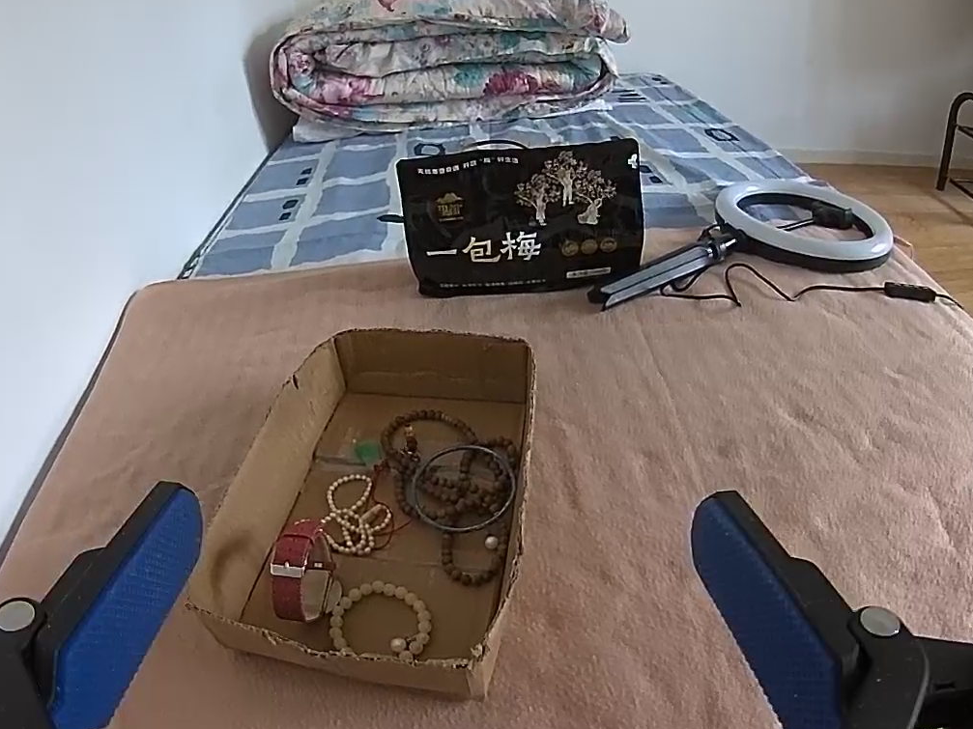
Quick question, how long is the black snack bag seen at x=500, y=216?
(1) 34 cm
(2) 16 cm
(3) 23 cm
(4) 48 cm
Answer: (3)
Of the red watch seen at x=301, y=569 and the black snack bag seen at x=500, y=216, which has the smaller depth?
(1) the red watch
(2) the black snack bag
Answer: (1)
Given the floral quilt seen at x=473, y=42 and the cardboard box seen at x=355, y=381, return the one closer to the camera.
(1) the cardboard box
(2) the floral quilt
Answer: (1)
